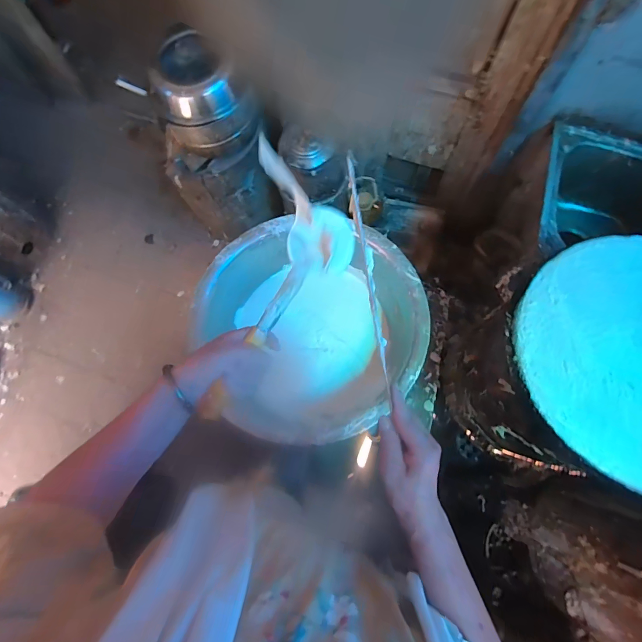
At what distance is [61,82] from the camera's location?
1.600 meters

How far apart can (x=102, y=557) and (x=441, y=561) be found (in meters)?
0.308

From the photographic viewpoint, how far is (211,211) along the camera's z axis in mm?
1244

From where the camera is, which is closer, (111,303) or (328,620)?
(328,620)

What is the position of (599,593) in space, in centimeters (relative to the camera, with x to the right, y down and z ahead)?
(51.1, 50.1, 65.9)

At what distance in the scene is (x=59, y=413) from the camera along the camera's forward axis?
56.14 inches

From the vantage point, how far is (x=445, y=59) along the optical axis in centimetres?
94.5

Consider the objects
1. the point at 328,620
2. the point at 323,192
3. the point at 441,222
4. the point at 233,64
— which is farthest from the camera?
the point at 441,222

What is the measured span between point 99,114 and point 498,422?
2209 mm

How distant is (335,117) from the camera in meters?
1.123

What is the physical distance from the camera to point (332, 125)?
1.141 meters

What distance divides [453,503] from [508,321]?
28.26 inches

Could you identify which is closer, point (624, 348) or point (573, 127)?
point (624, 348)

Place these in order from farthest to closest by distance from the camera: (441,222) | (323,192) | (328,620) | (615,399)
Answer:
(441,222), (323,192), (615,399), (328,620)

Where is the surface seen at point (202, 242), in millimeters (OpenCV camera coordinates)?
(-501, -334, 1518)

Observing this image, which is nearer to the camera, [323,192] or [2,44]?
[323,192]

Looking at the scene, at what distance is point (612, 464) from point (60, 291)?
1820 millimetres

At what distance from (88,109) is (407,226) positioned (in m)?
1.646

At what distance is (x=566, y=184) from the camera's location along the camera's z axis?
1053mm

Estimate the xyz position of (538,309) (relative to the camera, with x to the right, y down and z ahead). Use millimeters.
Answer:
(329, -18, 543)

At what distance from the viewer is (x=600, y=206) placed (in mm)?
993

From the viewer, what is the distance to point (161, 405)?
0.391 metres

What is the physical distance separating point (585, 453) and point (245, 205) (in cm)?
117.2
